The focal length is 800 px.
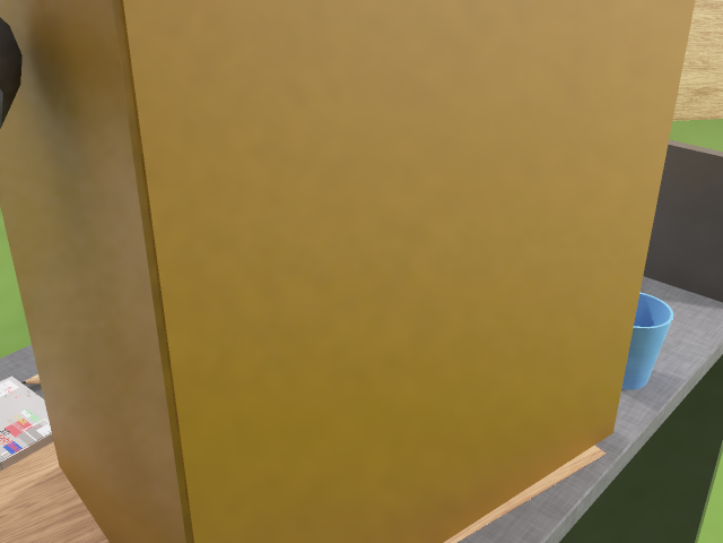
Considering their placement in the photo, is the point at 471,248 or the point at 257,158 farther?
the point at 471,248

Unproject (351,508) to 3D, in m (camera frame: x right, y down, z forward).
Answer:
(-0.008, 0.186, 0.633)

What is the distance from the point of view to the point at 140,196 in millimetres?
421

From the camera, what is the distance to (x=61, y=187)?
529 millimetres

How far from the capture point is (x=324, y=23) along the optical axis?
44.8 centimetres

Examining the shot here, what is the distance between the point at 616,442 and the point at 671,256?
39.5cm

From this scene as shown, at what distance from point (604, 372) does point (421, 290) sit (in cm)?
31.6

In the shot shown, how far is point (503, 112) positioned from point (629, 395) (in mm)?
498

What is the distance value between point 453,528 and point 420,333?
9.41 inches

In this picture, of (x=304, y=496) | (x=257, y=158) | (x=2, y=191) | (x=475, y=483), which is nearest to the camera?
(x=257, y=158)

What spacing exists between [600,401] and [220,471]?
454 mm

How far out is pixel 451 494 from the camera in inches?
28.26

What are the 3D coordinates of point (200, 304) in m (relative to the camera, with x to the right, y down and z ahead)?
(-0.094, 0.019, 0.467)

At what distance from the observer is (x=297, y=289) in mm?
510

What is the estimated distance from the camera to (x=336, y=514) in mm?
623

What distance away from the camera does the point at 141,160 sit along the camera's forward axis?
0.414 meters

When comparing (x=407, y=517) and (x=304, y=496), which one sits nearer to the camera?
(x=304, y=496)

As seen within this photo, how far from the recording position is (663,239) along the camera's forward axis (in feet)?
3.787

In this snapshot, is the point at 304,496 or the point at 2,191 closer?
the point at 304,496

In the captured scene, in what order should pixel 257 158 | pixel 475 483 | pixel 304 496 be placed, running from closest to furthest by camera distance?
pixel 257 158
pixel 304 496
pixel 475 483

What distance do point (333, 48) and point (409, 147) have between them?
9.4 cm

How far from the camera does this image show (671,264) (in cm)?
116.0

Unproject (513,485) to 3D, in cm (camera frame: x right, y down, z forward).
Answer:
(14.8, 20.8, 78.3)
